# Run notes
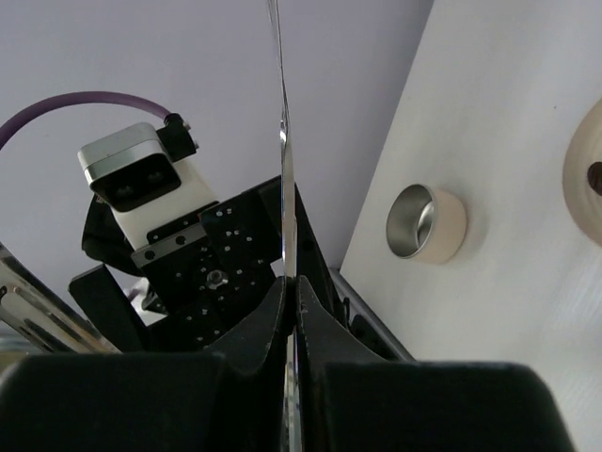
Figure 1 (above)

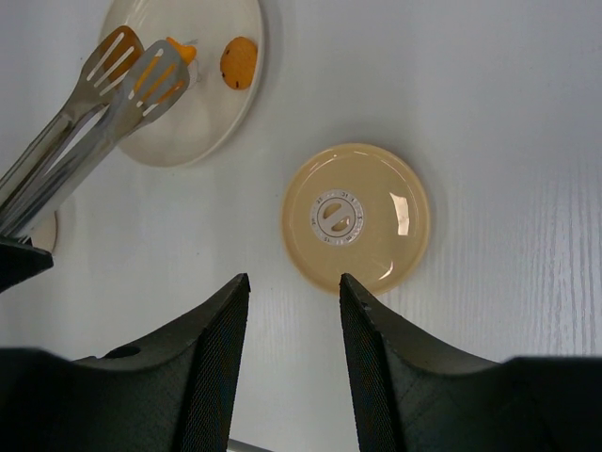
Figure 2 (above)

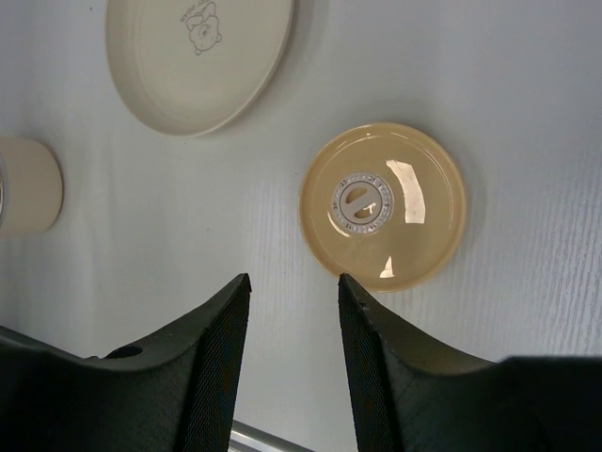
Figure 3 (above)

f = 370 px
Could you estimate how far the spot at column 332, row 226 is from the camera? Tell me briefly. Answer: I'd say 268 mm.
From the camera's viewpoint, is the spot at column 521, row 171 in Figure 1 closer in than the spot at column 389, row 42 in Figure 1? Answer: Yep.
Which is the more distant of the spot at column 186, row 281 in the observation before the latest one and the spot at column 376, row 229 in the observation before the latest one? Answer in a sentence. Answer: I'd go with the spot at column 186, row 281 in the observation before the latest one.
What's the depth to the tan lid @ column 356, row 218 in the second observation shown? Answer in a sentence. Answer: The camera is 276 mm from the tan lid @ column 356, row 218 in the second observation shown.
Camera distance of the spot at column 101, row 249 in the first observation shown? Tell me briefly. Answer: Around 275 mm.
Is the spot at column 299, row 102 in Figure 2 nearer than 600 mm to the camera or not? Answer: Yep.
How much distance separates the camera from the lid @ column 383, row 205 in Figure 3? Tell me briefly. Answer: Maybe 252 mm.
